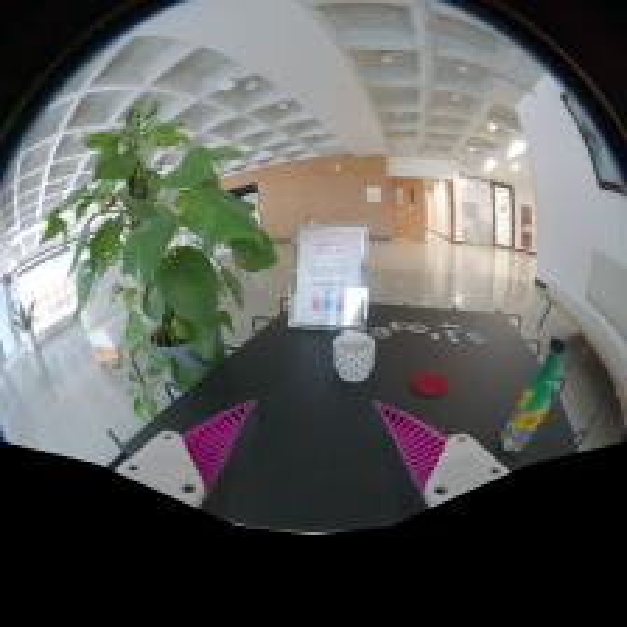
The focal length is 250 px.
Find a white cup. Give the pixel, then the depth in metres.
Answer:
(354, 356), 0.482 metres

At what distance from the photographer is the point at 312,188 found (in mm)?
6681

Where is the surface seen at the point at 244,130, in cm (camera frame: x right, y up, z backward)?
(-146.5, 389.2, -396.3)

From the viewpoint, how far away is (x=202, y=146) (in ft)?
1.646

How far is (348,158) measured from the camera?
6039 mm

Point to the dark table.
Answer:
(309, 449)

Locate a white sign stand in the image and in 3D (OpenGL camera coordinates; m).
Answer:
(331, 272), at (0.055, 0.122, -0.742)

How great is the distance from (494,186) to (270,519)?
8074mm

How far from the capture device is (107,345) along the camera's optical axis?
1002 mm

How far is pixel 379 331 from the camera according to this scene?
2.381 feet

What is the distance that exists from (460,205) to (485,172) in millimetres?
1521

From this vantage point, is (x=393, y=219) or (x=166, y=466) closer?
(x=166, y=466)

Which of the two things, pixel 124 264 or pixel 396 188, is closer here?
pixel 124 264

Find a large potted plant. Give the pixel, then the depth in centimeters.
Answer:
[163, 247], 40.7 centimeters

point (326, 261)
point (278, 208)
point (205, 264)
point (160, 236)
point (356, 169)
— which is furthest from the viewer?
point (278, 208)

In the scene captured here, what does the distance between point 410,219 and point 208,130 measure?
569.0 cm

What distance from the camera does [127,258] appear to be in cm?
44.1

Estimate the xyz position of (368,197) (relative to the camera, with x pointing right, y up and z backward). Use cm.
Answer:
(153.9, 326.6, -627.7)

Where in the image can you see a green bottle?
(533, 404)

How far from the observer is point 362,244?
709 millimetres

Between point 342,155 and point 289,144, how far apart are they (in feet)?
5.549

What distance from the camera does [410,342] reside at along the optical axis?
2.127 feet
